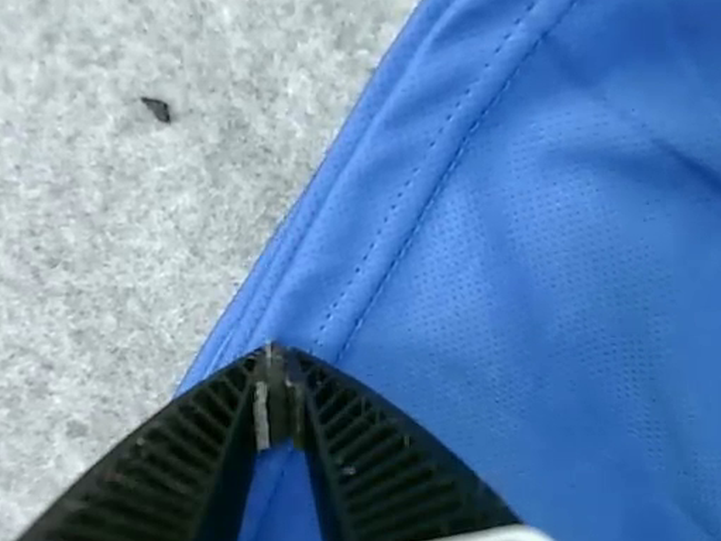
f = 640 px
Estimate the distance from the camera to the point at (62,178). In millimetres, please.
124 mm
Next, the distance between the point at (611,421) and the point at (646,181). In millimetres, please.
48 mm
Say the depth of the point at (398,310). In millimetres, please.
126 mm
